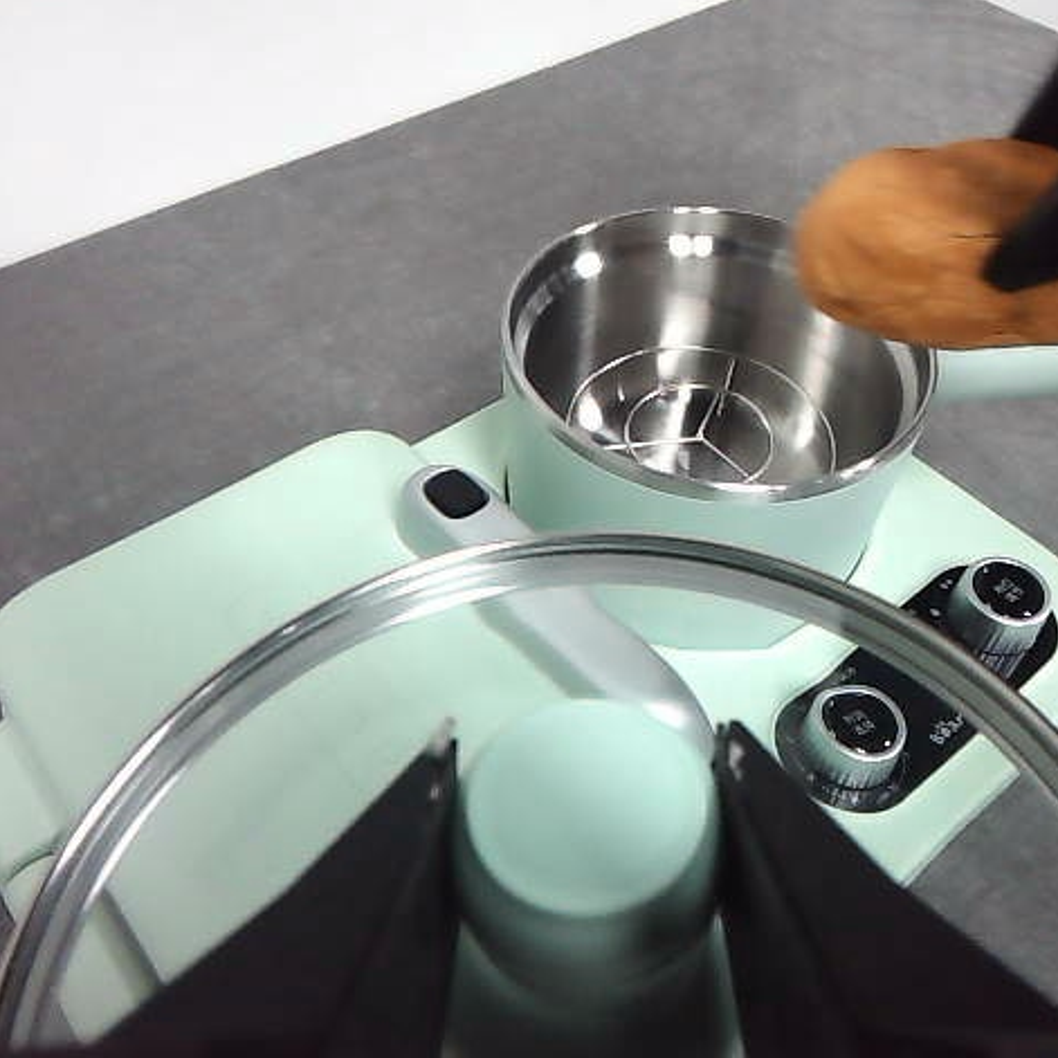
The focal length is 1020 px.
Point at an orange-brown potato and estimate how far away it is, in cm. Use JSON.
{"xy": [897, 236], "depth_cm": 22.0}
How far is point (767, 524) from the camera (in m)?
0.333
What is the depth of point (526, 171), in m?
0.693
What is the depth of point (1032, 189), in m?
0.216
